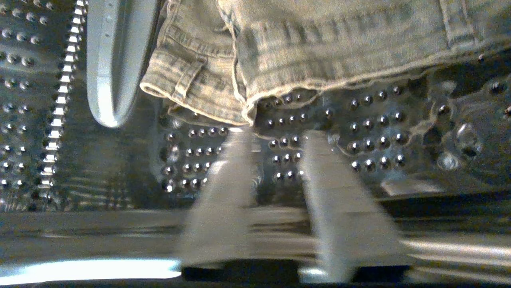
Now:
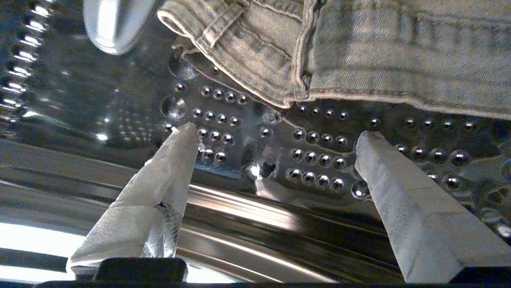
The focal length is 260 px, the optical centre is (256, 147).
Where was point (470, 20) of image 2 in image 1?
[340, 15]
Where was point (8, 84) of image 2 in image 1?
[43, 169]
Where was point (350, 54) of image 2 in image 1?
[261, 64]
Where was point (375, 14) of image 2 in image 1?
[267, 33]
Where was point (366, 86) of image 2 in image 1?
[277, 81]
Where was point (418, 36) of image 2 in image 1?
[306, 37]
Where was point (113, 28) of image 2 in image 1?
[111, 106]
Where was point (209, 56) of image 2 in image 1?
[185, 104]
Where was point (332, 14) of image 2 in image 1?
[242, 43]
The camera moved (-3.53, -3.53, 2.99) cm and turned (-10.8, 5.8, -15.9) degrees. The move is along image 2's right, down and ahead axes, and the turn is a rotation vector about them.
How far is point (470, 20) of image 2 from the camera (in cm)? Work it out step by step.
In image 1: (340, 15)
Lens distortion: small
Corrected for the turn = (340, 15) rotated by (10.8, -5.8, 15.9) degrees = (362, -19)
Parallax in x = 362 - 470 = -108 px
Pixels from centre = 362 - 256 = 106 px
Depth = (focal length × move right - pixels from centre × move ahead) / parallax = (260 × (-3.53) - 106 × 2.99) / (-108) = (-917.8 - 316.94) / (-108) = -1234.74 / (-108) = 11.4 cm
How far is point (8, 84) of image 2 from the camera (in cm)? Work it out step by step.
In image 1: (43, 169)
Lens distortion: small
Corrected for the turn = (43, 169) rotated by (10.8, -5.8, 15.9) degrees = (-2, 49)
Parallax in y = 49 - 84 = -35 px
Pixels from centre = 49 - 147 = -98 px
Depth = (focal length × move down - pixels from centre × move ahead) / parallax = (260 × (-3.53) - (-98) × 2.99) / (-35) = (-917.8 - (-293.02)) / (-35) = -624.78 / (-35) = 17.9 cm
